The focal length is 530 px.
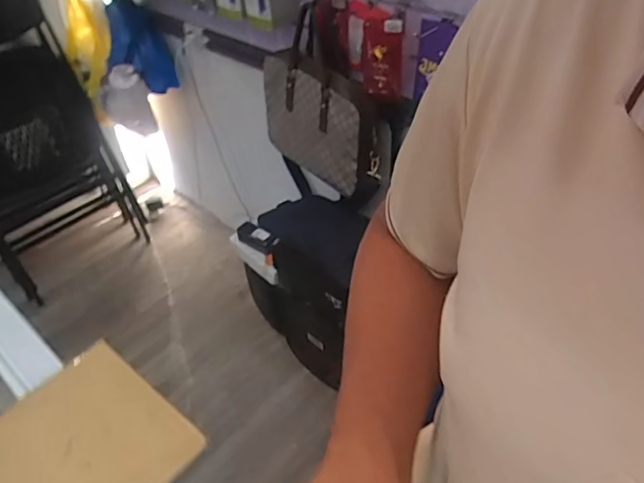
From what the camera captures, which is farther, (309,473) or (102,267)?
(102,267)

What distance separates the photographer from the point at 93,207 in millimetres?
1978

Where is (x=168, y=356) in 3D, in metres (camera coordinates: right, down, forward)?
(-0.480, 0.359, 1.646)

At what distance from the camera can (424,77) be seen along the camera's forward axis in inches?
41.22

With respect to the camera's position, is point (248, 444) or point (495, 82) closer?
point (495, 82)

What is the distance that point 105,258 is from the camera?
199.7cm

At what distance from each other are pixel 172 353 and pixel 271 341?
1.022ft

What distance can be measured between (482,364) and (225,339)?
4.971 feet

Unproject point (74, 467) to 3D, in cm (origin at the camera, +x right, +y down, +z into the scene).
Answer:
(-16.5, 15.1, 35.2)

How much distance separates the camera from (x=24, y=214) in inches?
69.47

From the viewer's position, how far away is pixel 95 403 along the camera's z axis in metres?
0.38

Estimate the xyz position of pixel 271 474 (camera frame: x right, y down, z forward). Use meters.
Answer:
(-0.133, 0.605, 1.374)

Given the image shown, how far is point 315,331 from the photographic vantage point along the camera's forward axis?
1493 millimetres

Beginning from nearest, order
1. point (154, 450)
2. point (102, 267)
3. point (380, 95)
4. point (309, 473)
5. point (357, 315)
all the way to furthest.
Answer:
point (154, 450) → point (357, 315) → point (380, 95) → point (309, 473) → point (102, 267)

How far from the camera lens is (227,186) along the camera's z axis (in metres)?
1.75

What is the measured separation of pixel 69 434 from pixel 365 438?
210 millimetres

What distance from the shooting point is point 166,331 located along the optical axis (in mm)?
1723

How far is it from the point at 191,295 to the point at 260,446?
62.6 cm

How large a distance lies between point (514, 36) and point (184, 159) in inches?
64.13

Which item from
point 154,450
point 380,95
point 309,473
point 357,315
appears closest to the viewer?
point 154,450

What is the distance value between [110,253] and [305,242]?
1012 mm

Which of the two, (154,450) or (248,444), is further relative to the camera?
(248,444)

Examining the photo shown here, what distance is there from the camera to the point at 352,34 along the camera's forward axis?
1.11 m
